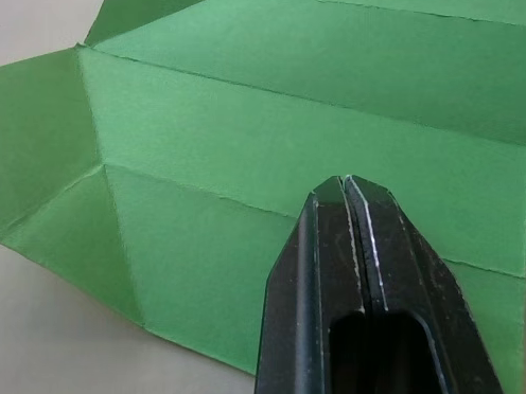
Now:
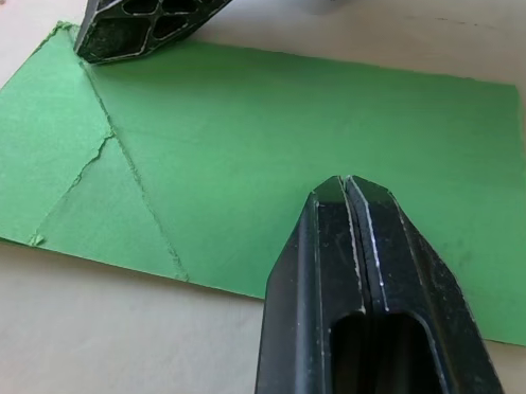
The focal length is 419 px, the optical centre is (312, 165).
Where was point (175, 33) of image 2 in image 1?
moved
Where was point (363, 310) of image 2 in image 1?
on the gripper
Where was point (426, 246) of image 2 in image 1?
on the gripper
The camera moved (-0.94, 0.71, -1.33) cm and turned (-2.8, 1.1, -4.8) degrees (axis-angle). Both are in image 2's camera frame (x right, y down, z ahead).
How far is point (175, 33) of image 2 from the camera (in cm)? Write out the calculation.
Match in image 1: it moved, so can't triangulate
Estimated depth ≈ 11.8 cm
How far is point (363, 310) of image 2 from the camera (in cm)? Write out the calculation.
Match in image 1: it moves with the camera, so can't triangulate
Estimated depth ≈ 5.8 cm
